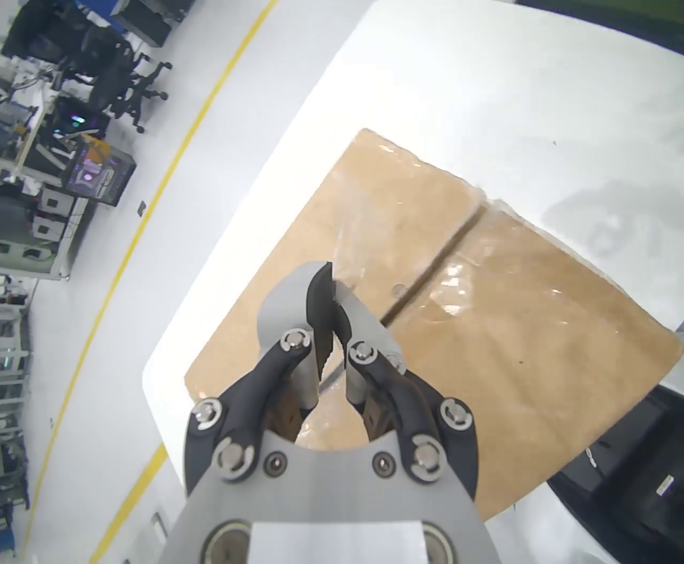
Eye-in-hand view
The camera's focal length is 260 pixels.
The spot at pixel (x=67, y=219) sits 7.9 feet from the camera.
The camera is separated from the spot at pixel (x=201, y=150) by 5.7 feet.
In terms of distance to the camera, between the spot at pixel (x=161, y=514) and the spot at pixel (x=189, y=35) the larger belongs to the spot at pixel (x=189, y=35).
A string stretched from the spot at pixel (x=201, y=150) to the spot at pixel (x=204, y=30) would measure 4.3 feet.
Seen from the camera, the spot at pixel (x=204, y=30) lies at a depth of 6.6 feet.
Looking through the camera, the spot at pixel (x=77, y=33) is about 5.8 feet away.
